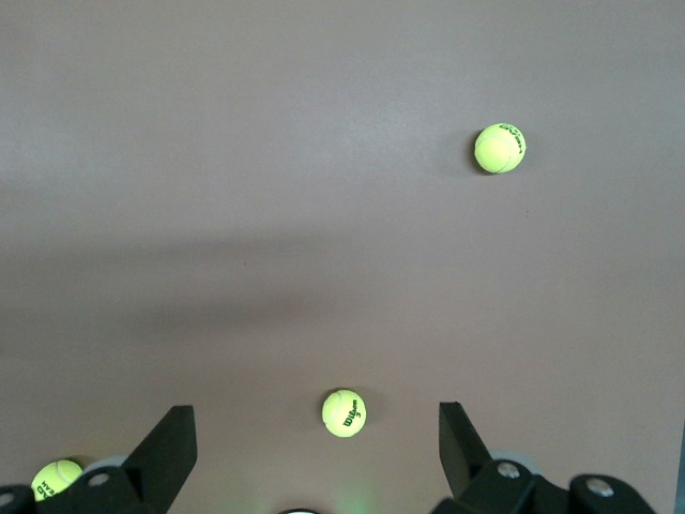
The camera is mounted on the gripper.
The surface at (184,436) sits 14.3 centimeters from the camera.
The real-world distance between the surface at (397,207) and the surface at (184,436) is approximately 51.0 centimeters.
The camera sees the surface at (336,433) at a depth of 62.4 centimeters.
